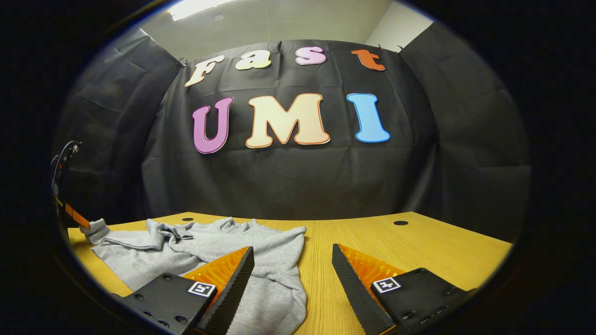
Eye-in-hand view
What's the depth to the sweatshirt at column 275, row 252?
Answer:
Depth: 12.2 inches.
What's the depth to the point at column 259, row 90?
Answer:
Depth: 28.5 inches.
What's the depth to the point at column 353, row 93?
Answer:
Depth: 28.0 inches.
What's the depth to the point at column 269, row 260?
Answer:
Depth: 10.5 inches.
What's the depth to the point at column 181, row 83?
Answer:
Depth: 28.7 inches.
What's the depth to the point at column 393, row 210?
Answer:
Depth: 25.3 inches.
